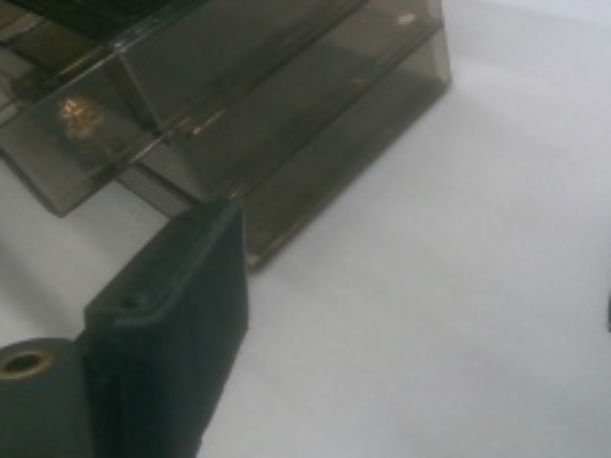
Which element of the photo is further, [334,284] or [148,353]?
[334,284]

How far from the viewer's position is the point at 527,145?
0.24 m

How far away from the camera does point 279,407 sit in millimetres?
198

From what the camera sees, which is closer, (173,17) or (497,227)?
(173,17)

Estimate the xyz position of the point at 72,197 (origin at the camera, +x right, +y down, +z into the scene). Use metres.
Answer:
(-0.066, -0.009, 0.178)

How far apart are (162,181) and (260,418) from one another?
0.312 feet

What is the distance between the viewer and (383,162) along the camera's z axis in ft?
0.84

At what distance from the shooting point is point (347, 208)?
0.804 feet

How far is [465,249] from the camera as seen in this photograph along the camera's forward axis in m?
0.21

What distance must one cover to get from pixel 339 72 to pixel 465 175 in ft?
0.22

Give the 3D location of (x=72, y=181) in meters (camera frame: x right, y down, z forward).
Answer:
(-0.065, -0.014, 0.176)

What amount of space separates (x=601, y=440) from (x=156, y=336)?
14.3cm

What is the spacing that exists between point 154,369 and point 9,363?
0.02m

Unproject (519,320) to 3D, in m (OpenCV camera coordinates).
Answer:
(0.071, 0.030, 0.191)

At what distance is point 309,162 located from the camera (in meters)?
0.23

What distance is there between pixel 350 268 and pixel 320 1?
0.10m

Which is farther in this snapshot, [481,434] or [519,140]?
[519,140]

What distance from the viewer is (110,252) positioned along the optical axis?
10.63 inches

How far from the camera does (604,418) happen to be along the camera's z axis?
0.16 meters

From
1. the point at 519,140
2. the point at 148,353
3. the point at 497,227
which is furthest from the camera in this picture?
the point at 519,140

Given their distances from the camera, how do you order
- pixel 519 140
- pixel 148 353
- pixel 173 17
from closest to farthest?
1. pixel 148 353
2. pixel 173 17
3. pixel 519 140

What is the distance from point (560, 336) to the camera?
0.18 metres

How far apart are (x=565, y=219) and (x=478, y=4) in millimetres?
162
